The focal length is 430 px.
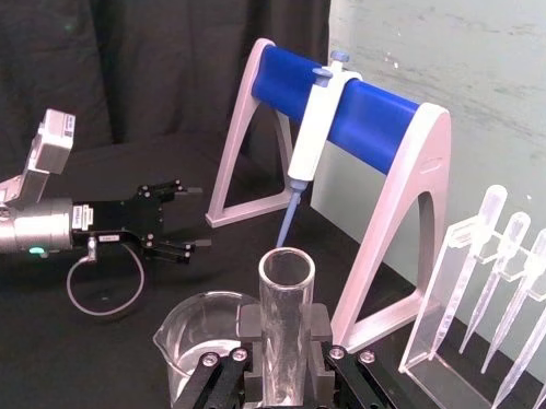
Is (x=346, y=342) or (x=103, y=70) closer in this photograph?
(x=346, y=342)

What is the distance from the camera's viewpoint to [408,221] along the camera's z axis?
3.142 ft

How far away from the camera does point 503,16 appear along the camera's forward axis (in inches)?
26.51

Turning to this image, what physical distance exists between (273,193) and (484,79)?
0.402 metres

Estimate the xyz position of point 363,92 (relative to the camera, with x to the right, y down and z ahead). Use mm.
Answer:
(89, -111, 426)

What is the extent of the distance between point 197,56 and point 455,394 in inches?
28.88

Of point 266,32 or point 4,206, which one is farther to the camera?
point 266,32

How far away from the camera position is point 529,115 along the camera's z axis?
2.249 ft

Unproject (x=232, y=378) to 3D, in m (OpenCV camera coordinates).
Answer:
(-0.012, 0.051, 0.128)

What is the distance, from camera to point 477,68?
0.730 meters

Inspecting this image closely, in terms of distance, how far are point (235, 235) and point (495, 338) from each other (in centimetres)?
37.0

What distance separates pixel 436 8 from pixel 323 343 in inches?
30.58

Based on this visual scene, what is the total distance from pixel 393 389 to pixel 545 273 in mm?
270

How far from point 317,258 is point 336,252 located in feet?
0.107

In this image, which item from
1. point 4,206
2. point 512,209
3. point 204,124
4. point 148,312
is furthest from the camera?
point 204,124

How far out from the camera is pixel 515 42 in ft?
2.202

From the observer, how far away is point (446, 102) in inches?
31.14

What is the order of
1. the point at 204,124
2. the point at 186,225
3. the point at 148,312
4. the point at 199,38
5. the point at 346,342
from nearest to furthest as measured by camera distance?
the point at 346,342 → the point at 148,312 → the point at 186,225 → the point at 199,38 → the point at 204,124

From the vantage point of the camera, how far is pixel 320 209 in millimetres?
1196

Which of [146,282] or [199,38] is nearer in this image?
[146,282]

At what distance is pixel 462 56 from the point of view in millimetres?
745

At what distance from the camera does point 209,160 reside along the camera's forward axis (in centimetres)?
85.2

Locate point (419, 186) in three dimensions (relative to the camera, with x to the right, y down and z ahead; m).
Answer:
(0.133, -0.017, 0.397)
